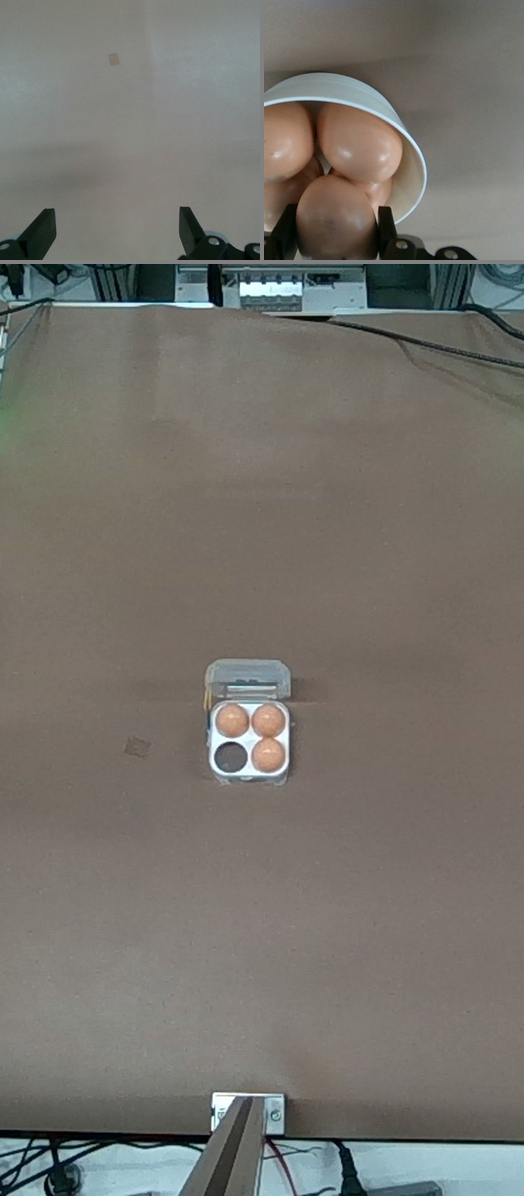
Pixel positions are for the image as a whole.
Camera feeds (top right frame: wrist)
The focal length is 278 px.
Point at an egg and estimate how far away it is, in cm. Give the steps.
Position in the image: (336, 228)
Edges: (297, 234), (376, 231)
Size in the image = sqrt((376 - 297)^2 + (234 - 231)^2) = 79 px
Physical size: about 3.9 cm
Distance = focal length * physical size / size in the image = 278 * 3.9 / 79 = 13.7 cm
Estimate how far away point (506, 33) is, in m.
0.148
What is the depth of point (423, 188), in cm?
15.7
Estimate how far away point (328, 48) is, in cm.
15.3
